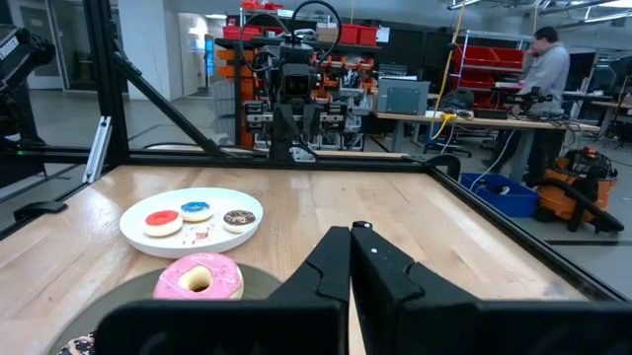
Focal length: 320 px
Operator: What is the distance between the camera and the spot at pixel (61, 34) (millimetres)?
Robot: 4420 mm
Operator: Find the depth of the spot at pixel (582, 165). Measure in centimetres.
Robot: 242.0 cm
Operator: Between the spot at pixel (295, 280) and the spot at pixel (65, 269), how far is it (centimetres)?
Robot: 42.0 cm
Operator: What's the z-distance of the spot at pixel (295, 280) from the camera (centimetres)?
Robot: 6.5 cm
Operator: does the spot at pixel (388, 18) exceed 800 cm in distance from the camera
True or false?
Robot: False
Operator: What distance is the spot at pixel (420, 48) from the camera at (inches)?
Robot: 155.7 in
